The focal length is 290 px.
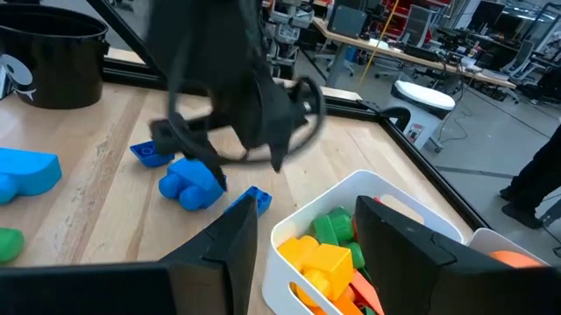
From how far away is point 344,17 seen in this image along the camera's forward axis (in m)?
2.058

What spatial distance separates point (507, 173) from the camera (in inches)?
107.87

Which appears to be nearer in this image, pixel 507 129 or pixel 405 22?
pixel 405 22

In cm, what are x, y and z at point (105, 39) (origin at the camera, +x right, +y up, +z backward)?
(-27.0, 18.3, -43.1)

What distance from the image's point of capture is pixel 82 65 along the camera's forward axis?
40.7cm

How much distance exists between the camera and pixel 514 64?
4.565 m

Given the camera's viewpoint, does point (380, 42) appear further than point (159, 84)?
Yes

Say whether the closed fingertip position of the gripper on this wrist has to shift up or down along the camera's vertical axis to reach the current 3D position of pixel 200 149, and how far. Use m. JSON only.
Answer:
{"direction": "up", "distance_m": 0.028}

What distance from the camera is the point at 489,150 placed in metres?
3.117

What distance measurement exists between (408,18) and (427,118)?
213.1cm

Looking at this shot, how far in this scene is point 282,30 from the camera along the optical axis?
2029 mm

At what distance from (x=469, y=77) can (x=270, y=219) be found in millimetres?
2632

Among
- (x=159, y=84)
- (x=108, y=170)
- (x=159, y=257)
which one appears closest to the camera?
(x=159, y=257)

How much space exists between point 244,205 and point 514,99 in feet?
22.536

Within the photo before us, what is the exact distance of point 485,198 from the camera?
7.480ft

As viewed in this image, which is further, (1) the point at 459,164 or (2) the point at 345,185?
(1) the point at 459,164

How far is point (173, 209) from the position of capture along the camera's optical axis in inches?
13.34

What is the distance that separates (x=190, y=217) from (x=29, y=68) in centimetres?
30.2

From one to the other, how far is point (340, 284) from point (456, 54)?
9.238ft

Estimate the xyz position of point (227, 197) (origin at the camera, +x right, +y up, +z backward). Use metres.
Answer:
(-0.073, -0.051, -0.378)

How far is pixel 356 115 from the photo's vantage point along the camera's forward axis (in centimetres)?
69.7

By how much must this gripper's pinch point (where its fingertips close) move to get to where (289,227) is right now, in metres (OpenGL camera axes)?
(-0.004, -0.046, -0.160)

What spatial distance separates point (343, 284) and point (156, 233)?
0.201m

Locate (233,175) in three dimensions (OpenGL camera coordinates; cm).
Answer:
(-7.1, -2.4, -41.7)

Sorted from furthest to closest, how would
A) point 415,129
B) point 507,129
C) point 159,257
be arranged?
1. point 507,129
2. point 415,129
3. point 159,257

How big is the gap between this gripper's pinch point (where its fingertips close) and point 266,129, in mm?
132

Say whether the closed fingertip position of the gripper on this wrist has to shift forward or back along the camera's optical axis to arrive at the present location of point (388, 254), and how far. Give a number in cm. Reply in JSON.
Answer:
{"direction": "back", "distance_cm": 2.9}
